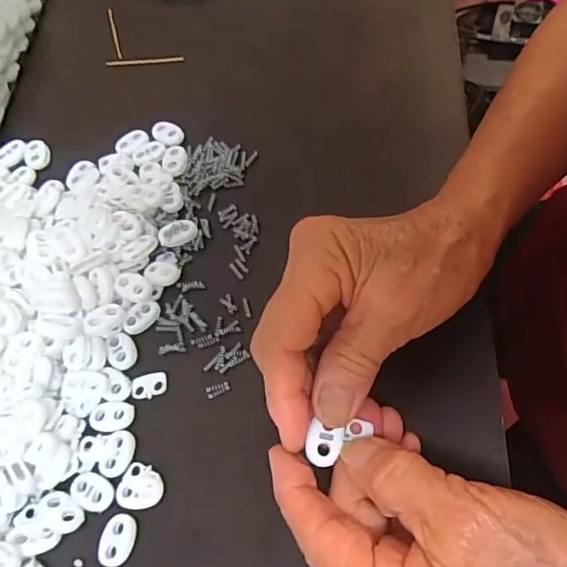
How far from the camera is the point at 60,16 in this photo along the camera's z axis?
45.6cm

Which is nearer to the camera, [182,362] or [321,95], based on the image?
[182,362]

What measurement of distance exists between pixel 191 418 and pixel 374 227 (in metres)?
0.150

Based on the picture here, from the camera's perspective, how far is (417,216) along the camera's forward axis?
0.664 ft

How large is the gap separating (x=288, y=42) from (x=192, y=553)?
13.30 inches

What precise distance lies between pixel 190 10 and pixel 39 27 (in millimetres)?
123

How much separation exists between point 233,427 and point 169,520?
0.170 feet

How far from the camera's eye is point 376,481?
18.2cm

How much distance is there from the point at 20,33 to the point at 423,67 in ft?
0.986

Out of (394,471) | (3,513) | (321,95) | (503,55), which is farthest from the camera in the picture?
(503,55)

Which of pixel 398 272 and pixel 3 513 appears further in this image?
pixel 3 513

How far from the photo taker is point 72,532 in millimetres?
272

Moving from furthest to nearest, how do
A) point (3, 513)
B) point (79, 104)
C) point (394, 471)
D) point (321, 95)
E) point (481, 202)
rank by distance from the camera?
point (79, 104) > point (321, 95) > point (3, 513) > point (481, 202) > point (394, 471)

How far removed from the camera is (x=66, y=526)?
271mm

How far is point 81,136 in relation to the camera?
0.383 metres

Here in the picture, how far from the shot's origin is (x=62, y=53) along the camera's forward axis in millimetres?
438

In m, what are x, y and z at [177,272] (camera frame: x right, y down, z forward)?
(-0.057, -0.006, 0.316)

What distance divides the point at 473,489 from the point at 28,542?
0.703ft

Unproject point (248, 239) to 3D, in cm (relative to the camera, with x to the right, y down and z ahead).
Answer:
(-1.7, -2.6, 32.0)

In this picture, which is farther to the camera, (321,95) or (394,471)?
(321,95)

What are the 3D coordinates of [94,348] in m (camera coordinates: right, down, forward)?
(-0.097, 0.035, 0.302)

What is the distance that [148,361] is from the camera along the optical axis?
0.302 m

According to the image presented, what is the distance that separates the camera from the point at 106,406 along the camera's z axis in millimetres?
294
